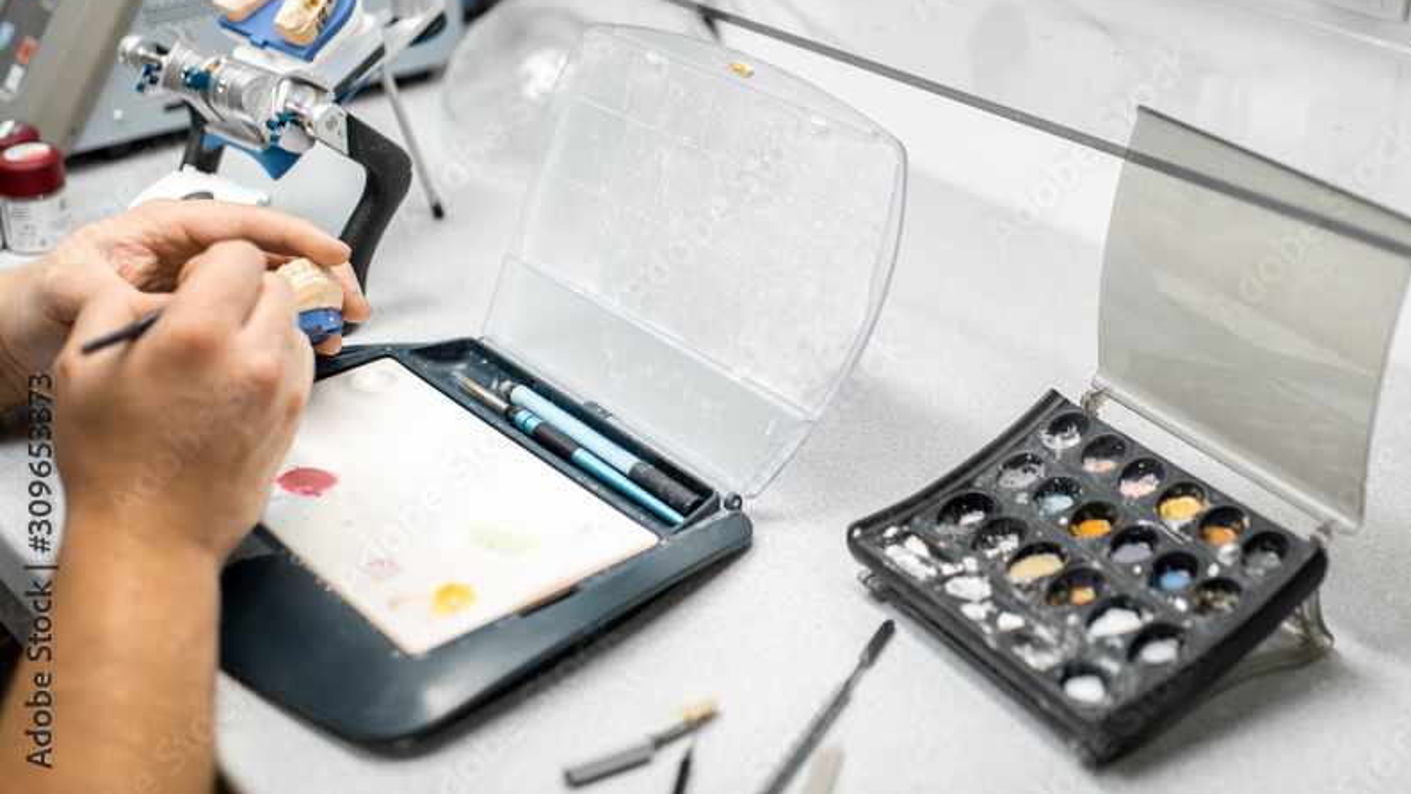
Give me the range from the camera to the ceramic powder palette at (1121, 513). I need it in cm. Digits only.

94.1

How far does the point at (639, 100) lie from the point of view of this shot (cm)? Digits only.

108.0

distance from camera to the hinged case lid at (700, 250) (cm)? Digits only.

105.1

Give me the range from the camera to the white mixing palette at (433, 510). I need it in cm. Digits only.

96.1

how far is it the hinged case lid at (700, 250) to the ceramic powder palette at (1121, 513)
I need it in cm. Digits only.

24.2

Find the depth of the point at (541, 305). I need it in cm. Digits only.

109.2

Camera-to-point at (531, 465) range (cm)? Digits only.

99.6

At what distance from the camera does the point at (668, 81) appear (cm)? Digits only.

107.0

